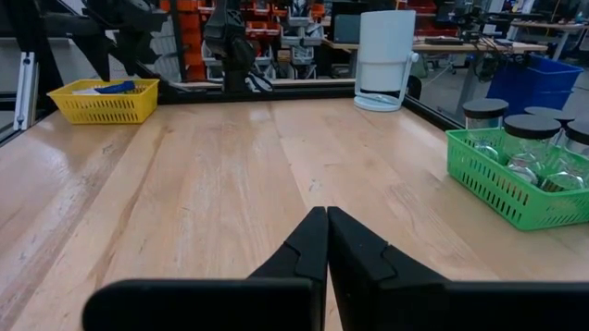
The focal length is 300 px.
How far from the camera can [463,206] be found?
343mm

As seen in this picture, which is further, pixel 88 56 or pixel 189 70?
pixel 189 70

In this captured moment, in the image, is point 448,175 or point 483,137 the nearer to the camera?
point 483,137

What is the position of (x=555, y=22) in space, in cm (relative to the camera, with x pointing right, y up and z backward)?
(349.3, 191.9, -398.9)

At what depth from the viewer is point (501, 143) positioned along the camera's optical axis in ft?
1.074

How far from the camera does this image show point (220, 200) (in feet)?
1.139

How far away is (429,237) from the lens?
11.76 inches

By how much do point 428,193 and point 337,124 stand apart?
23.9 cm

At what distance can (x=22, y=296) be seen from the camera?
0.232 metres

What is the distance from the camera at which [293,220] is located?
1.043ft

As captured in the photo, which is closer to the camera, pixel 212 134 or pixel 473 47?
pixel 212 134

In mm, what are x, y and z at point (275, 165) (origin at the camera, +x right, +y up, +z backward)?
(-27, -1, -421)

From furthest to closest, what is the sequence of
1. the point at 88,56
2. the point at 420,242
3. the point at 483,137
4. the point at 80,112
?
the point at 80,112 → the point at 88,56 → the point at 483,137 → the point at 420,242

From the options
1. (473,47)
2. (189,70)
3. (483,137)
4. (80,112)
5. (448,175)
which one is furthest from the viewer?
(189,70)

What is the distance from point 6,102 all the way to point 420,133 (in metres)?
0.798

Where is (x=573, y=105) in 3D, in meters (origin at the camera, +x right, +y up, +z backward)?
(2.799, 0.599, -2.974)

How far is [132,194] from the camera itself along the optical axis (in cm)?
35.3

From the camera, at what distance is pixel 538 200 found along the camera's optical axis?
11.03 inches

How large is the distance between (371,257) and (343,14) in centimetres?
224.8

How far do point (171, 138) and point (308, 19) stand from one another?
1.829 meters

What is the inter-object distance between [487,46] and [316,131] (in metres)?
2.395

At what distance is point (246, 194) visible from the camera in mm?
358

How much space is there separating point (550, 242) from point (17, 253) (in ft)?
1.649
